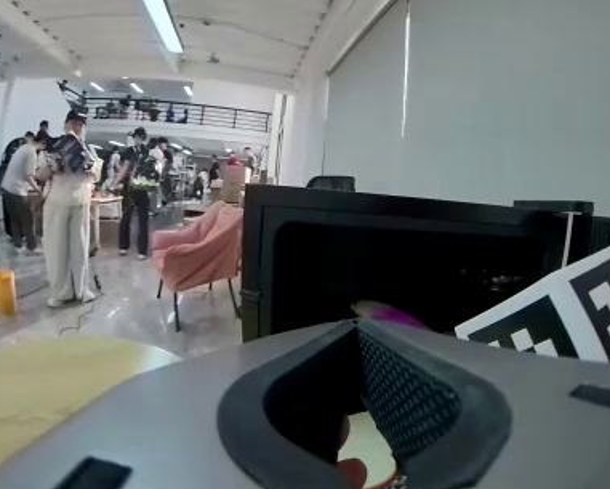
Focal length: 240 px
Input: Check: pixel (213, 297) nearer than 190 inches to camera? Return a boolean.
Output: True
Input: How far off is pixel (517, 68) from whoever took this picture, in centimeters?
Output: 51.1
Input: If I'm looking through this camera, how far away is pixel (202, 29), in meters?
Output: 2.154
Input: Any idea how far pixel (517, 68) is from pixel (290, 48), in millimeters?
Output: 2962
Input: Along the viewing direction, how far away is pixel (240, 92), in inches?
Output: 152.2
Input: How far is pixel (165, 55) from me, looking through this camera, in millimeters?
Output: 2479
